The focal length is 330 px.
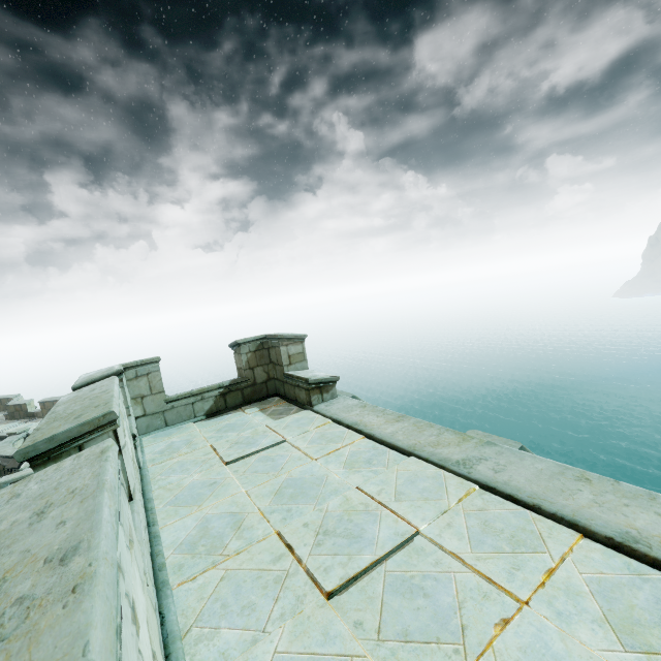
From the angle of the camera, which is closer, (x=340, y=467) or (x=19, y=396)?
(x=340, y=467)

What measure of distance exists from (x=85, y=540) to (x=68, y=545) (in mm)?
56

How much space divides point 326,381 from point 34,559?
522 centimetres

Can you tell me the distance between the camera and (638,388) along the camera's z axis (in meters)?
72.1

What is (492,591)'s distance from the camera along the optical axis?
215 cm

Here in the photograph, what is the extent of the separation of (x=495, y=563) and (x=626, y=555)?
863 millimetres

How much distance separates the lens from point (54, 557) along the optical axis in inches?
40.1

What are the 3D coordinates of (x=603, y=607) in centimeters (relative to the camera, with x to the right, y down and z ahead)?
(161, 164, 195)

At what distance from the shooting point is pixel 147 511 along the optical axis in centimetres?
354

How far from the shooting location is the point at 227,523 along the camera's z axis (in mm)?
3199

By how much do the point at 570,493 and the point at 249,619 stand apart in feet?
8.96

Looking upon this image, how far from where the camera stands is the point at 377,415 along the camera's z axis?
5.19 metres

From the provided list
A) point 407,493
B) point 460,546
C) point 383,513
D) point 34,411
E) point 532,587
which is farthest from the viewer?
point 34,411

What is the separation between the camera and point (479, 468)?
134 inches

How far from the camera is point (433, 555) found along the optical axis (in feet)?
8.23

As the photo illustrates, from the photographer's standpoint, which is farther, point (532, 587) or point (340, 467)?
point (340, 467)

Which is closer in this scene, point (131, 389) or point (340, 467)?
point (340, 467)

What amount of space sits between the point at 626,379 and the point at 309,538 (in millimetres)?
100581

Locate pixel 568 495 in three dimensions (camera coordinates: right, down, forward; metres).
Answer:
(2.03, 1.40, 2.82)

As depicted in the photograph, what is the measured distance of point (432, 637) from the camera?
1933 mm

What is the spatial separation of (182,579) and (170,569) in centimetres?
19

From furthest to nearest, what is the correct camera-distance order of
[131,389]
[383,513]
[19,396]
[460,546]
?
[19,396], [131,389], [383,513], [460,546]

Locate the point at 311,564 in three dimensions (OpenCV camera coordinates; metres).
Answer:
(-0.15, 1.80, 2.55)
